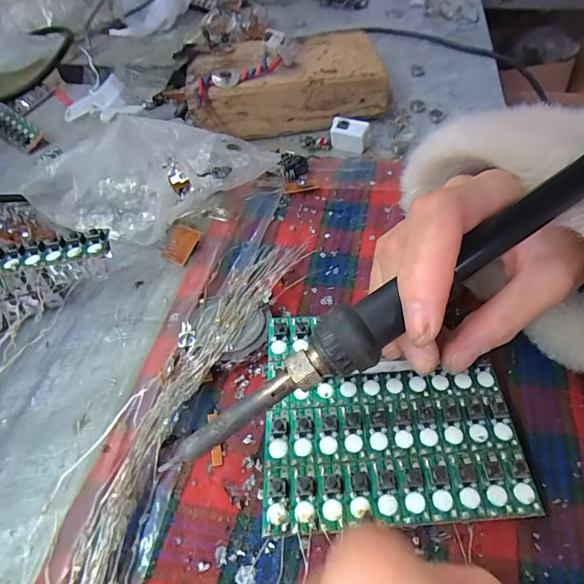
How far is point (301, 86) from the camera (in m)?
0.304
